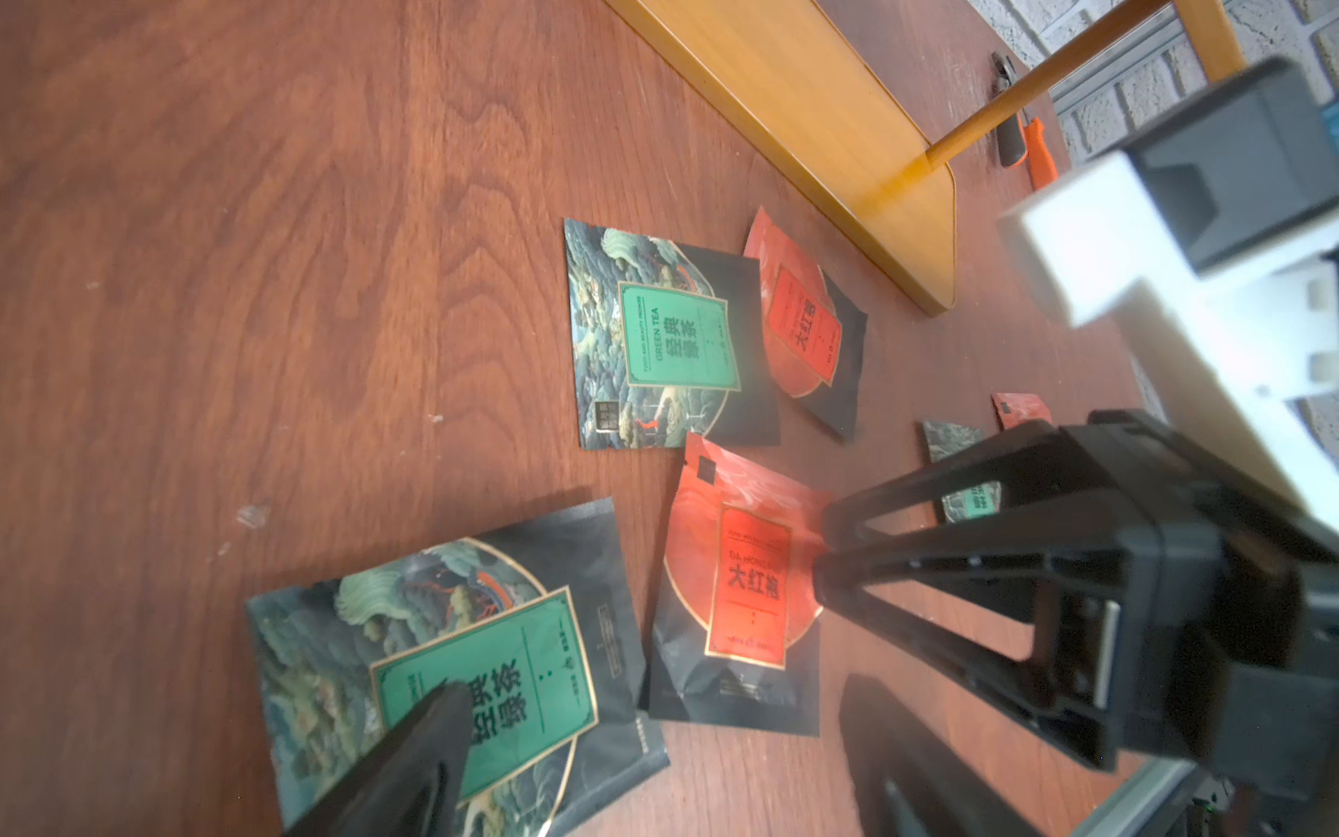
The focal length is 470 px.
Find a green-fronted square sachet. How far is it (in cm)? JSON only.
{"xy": [450, 652], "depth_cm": 12.0}
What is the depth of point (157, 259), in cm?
11.1
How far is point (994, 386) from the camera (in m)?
0.333
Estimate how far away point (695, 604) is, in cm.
16.6
